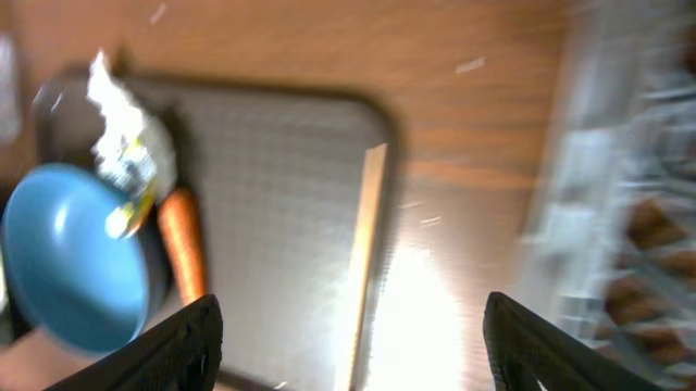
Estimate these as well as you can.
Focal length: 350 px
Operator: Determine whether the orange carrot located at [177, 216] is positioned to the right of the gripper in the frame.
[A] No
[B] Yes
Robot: [A] No
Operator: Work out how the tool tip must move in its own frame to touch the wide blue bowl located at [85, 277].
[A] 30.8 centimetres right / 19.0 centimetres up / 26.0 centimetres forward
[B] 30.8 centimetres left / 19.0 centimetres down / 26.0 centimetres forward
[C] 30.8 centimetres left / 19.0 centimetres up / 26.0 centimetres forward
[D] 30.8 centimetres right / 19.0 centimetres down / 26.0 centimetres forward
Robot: [B] 30.8 centimetres left / 19.0 centimetres down / 26.0 centimetres forward
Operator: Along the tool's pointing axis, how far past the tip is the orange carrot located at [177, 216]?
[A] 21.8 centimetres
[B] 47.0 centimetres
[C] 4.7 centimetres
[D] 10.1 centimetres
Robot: [A] 21.8 centimetres
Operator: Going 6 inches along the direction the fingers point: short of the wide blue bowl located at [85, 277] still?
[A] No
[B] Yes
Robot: [B] Yes
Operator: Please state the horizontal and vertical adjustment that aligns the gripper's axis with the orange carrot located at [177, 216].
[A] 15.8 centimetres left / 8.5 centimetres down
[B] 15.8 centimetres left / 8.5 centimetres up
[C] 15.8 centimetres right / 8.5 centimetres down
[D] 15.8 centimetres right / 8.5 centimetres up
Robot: [A] 15.8 centimetres left / 8.5 centimetres down
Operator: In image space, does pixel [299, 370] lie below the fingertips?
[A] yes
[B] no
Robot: [A] yes
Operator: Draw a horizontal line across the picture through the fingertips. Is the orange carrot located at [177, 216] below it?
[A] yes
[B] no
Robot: [B] no
